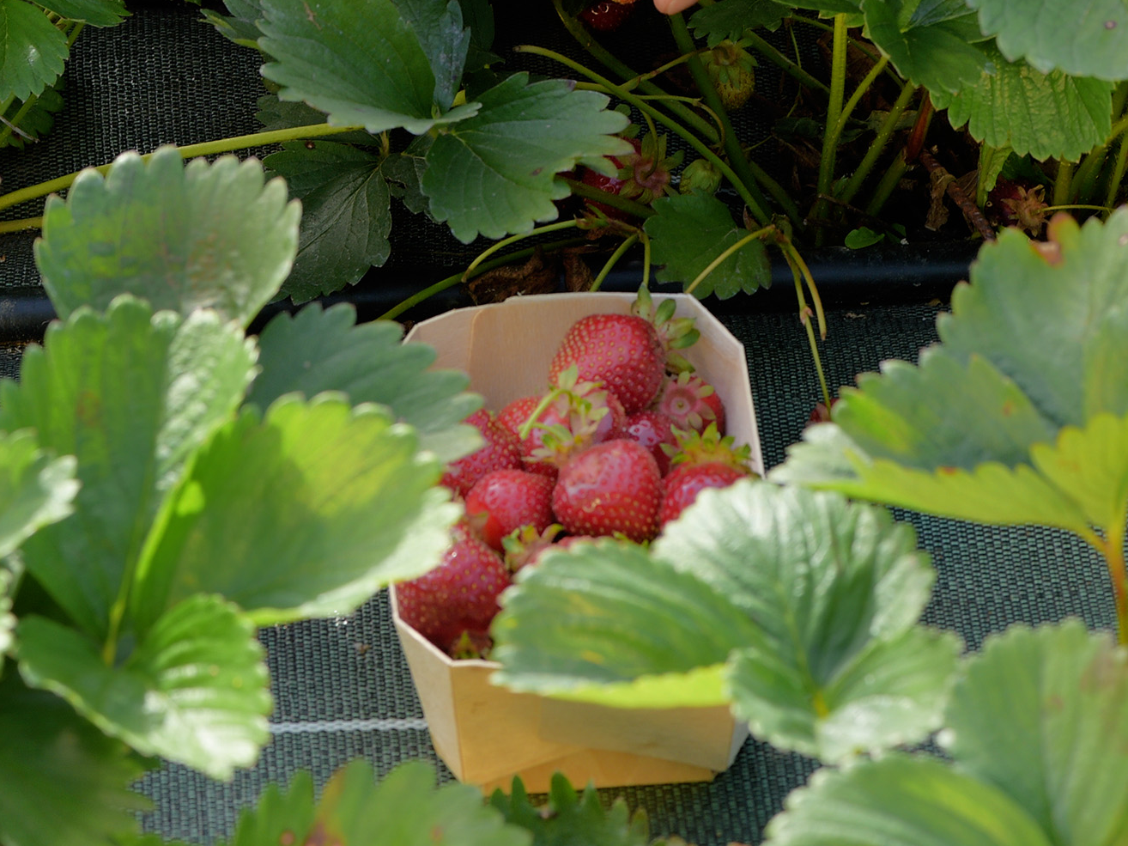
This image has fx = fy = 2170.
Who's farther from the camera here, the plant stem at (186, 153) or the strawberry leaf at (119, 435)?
the plant stem
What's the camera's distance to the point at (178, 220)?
23.1in
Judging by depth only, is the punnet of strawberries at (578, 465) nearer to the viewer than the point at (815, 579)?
no
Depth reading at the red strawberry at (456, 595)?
26.6in
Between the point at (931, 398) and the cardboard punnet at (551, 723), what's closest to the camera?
the point at (931, 398)
